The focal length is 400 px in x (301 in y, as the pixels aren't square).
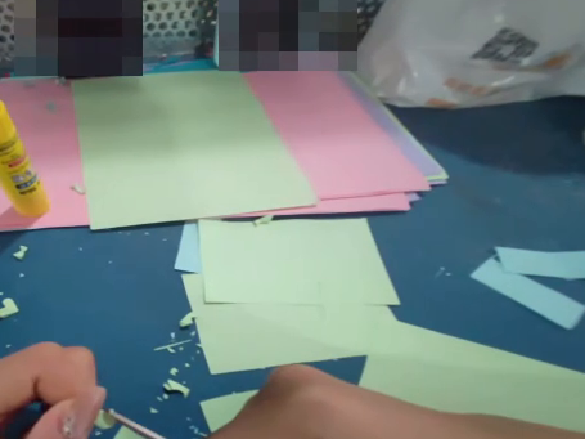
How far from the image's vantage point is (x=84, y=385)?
9.8 centimetres

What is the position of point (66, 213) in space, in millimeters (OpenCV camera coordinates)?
(-141, -10, 235)

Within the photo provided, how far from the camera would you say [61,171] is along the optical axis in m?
0.260

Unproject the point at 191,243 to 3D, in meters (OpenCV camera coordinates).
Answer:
(-0.060, 0.018, 0.250)

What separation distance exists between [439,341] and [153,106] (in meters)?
0.289

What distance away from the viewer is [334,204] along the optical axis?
29.6 cm

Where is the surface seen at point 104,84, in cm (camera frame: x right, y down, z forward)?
(-15.7, -15.7, 34.0)

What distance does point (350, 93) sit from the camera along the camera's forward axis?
0.394 meters

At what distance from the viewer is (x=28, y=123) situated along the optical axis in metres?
0.289

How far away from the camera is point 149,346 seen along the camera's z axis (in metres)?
0.193

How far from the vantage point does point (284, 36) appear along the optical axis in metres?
0.362

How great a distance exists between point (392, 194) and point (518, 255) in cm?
8.3

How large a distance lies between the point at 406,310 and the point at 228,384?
0.374 feet

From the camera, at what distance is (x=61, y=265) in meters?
0.213

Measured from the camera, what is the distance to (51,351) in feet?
0.325
